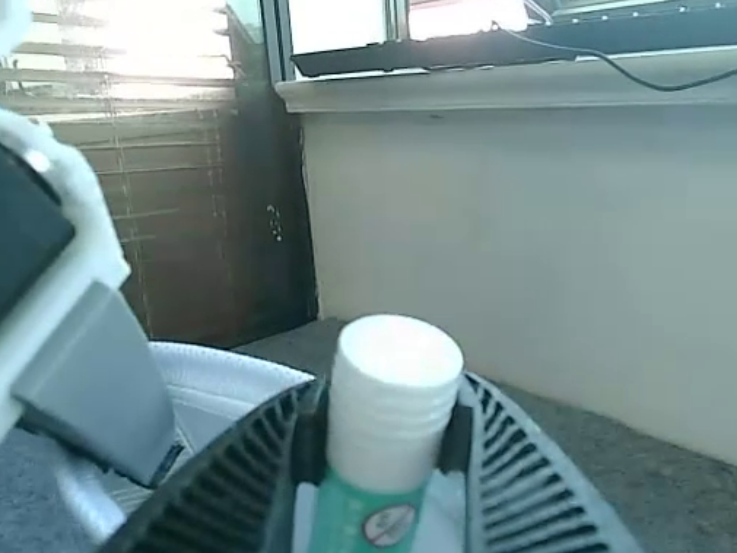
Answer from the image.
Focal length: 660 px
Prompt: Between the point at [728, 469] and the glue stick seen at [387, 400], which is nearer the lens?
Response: Pretty sure it's the glue stick seen at [387, 400].

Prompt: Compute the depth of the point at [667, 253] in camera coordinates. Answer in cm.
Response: That's 44 cm.

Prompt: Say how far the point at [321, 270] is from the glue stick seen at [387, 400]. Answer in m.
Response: roughly 0.65 m

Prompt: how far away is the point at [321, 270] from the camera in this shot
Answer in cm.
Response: Around 75 cm.

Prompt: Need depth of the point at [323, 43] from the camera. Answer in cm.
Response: The point at [323, 43] sits about 69 cm away.

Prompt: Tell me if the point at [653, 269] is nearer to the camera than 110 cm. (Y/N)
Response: Y

